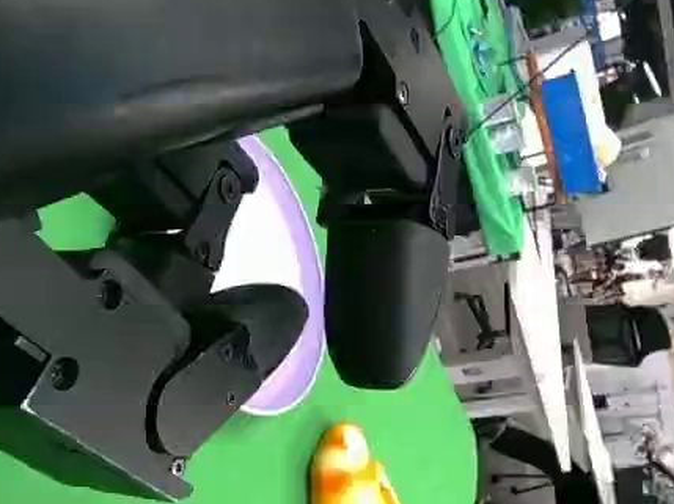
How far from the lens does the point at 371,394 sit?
1.919 ft

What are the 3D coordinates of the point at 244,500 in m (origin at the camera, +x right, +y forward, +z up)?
(-0.056, 0.379, -0.152)

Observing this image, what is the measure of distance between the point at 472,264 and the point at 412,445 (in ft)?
2.17

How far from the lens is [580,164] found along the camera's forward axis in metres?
1.12

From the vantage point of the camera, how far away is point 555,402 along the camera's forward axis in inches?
55.37

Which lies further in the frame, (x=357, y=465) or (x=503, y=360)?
(x=503, y=360)

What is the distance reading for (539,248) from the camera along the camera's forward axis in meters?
1.50

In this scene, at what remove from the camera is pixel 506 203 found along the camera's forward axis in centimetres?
112.5

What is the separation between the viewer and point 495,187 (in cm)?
110.2

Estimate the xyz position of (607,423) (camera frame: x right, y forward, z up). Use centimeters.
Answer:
(173.9, 386.6, -110.8)

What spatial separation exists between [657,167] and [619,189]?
109 mm

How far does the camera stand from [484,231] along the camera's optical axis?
114.7 cm

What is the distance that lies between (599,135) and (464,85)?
292 millimetres

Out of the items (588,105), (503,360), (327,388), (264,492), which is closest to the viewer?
(264,492)

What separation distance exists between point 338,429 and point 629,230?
117.3 centimetres

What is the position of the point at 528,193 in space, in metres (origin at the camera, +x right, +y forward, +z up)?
(0.384, 1.222, 0.117)

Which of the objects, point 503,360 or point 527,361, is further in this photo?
point 503,360

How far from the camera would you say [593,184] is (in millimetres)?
1120

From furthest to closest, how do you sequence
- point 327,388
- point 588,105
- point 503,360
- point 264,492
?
point 503,360, point 588,105, point 327,388, point 264,492

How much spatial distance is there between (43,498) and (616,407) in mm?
4209

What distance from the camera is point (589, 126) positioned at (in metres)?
1.12

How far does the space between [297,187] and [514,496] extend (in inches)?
119.36

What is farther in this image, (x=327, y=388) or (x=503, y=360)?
(x=503, y=360)
